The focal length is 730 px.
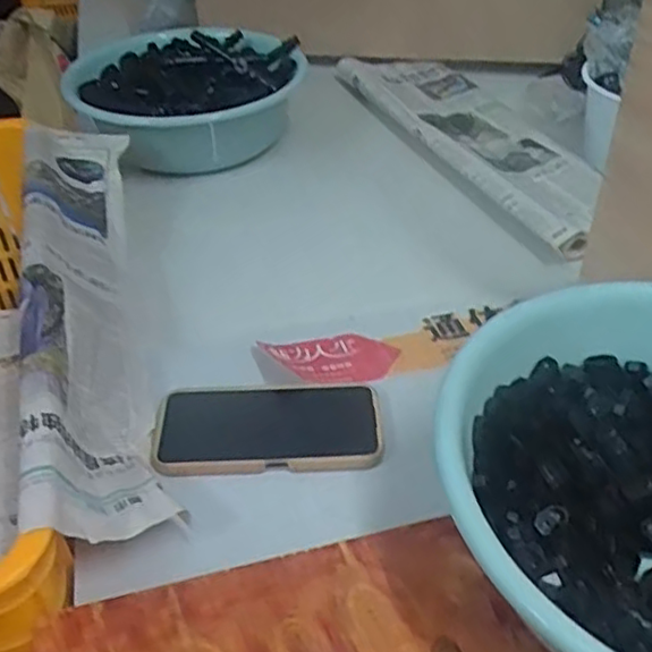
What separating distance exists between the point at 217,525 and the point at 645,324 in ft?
1.064

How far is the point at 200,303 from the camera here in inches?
50.26

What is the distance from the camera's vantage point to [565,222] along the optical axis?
2.464 ft

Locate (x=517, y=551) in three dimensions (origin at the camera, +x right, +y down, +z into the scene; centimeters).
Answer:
(10.8, 12.7, 41.2)

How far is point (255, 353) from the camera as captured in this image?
2.034 feet

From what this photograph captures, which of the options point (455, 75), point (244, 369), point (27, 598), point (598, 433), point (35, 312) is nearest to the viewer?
point (27, 598)

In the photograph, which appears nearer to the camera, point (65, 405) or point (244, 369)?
point (65, 405)

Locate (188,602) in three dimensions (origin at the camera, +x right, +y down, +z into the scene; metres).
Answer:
(-0.082, 0.165, 0.432)

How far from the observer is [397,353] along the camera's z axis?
0.635 meters

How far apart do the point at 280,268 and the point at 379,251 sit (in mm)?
179

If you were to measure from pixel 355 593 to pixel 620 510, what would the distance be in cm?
17.5

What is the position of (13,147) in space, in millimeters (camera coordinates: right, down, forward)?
(-335, -191, 782)

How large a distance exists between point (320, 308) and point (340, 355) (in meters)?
0.717

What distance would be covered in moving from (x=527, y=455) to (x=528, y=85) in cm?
72.5

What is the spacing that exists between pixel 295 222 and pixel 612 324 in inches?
28.86

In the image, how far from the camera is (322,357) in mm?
623

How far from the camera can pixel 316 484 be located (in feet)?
1.720

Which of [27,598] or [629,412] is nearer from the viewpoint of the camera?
[27,598]

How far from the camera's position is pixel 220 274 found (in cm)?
123.2

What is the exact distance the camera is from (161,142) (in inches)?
32.96

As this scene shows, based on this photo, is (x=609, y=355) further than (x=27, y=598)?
Yes

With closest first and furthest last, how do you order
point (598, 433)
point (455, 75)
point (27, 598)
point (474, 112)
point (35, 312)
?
point (27, 598) → point (598, 433) → point (35, 312) → point (474, 112) → point (455, 75)

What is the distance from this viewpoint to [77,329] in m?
0.583
